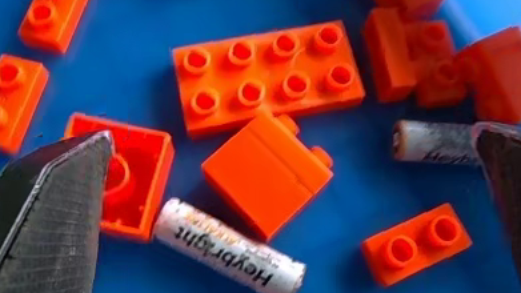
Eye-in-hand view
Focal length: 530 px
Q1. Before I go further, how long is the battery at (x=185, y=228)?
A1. Roughly 4.5 cm at its longest.

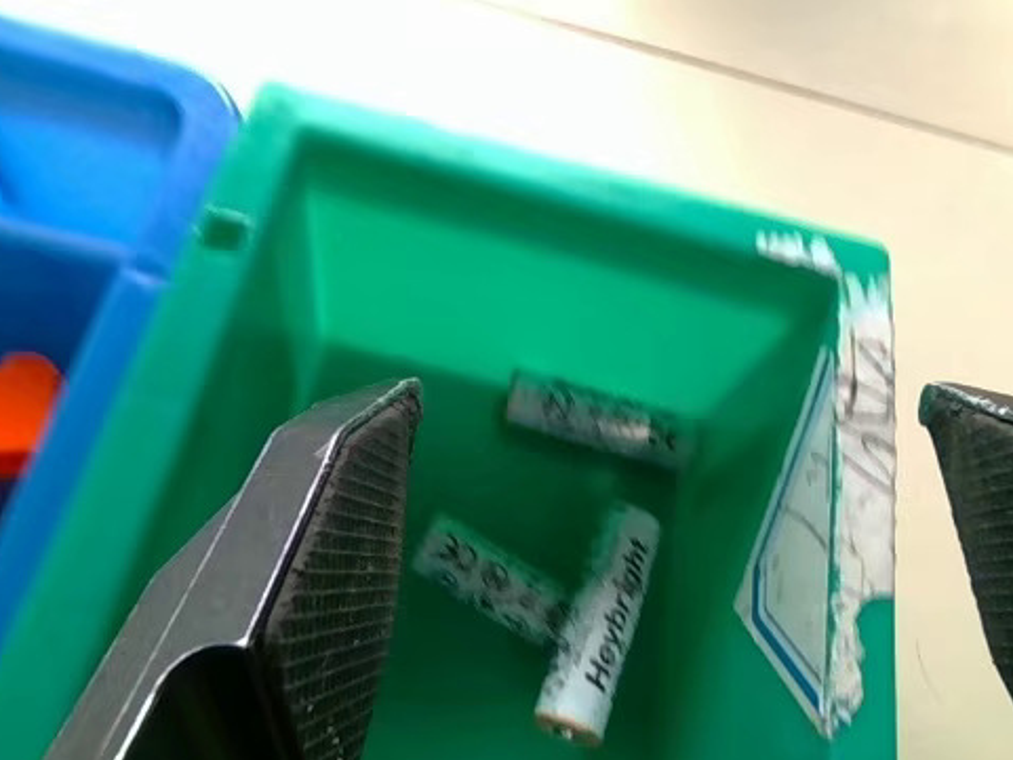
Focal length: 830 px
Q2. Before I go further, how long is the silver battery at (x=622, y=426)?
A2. Roughly 4.8 cm at its longest.

